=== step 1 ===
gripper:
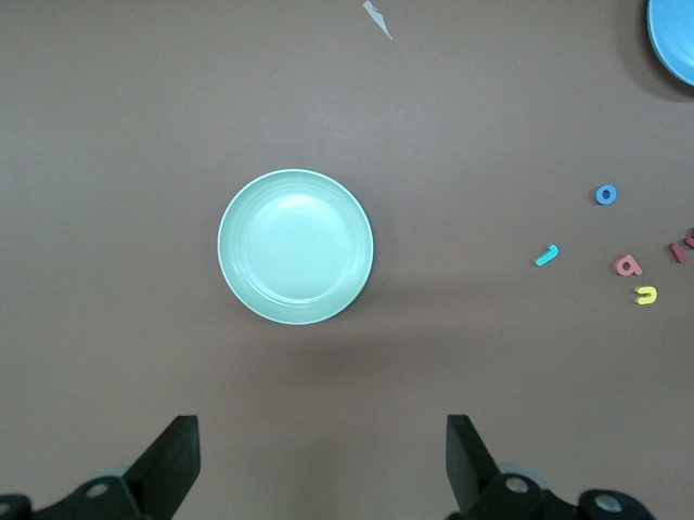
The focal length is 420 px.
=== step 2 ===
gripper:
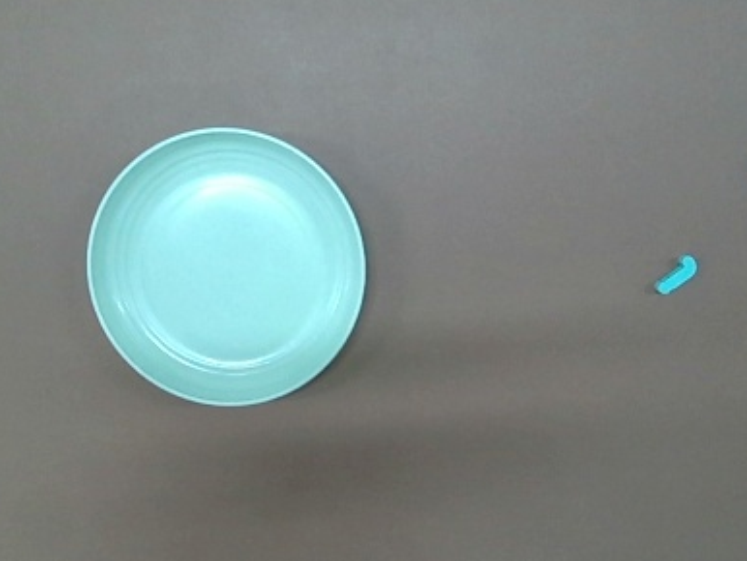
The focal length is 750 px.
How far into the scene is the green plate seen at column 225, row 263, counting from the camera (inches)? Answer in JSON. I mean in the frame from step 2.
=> {"estimate_in": 21.5}
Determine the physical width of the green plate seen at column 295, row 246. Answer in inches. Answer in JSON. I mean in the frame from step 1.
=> {"estimate_in": 7.8}
